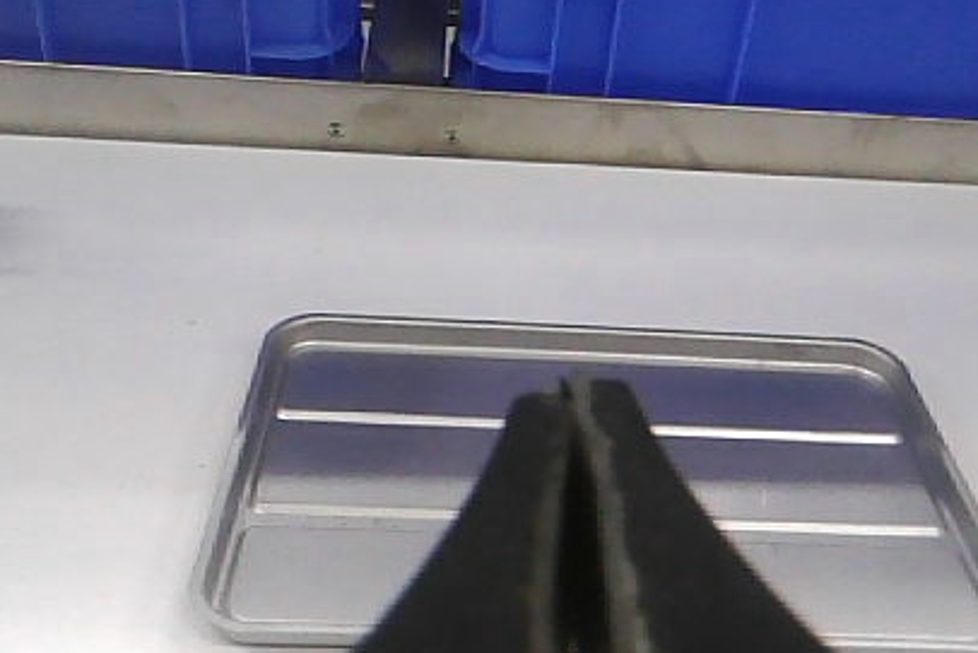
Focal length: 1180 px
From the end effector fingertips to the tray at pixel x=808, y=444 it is thirty-one centimetres.
